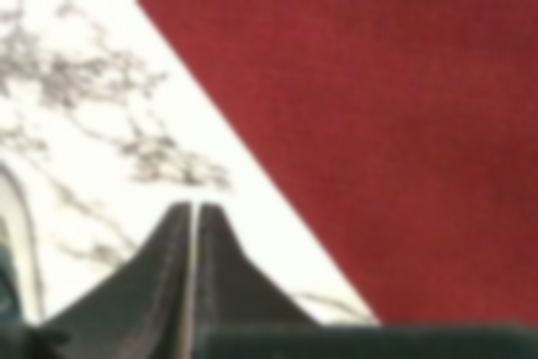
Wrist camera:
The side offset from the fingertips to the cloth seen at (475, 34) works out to 79 mm right.
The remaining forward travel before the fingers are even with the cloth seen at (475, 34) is 56 mm.
